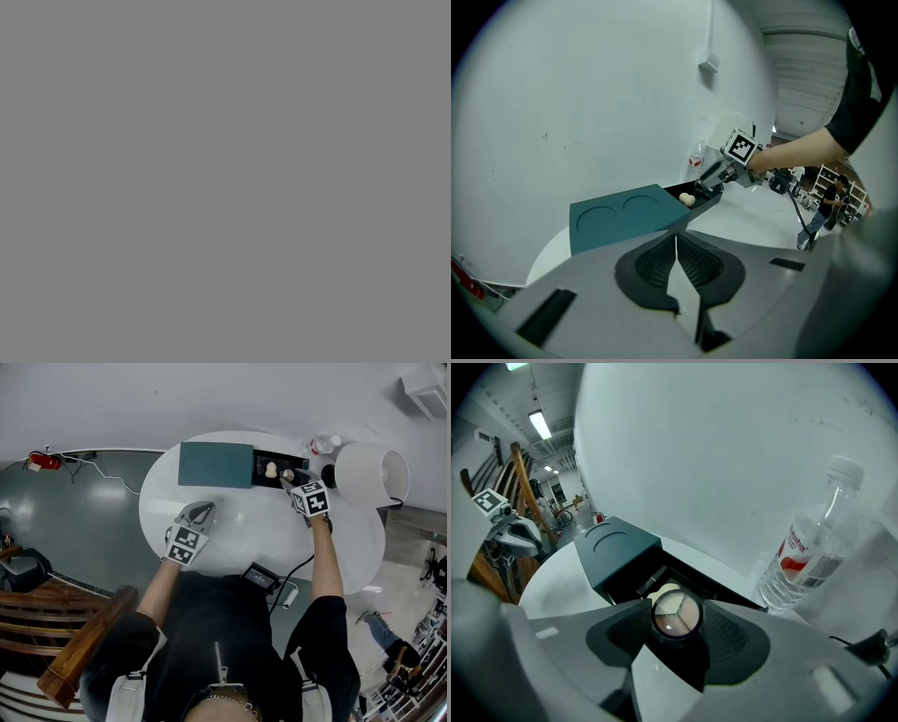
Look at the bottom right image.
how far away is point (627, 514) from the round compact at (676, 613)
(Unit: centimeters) 63.1
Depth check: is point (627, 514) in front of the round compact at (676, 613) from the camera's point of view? nope
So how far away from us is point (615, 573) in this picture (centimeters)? 16.8
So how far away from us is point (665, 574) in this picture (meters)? 0.214
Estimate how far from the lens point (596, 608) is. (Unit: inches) 7.1
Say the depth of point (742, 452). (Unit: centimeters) 11.2
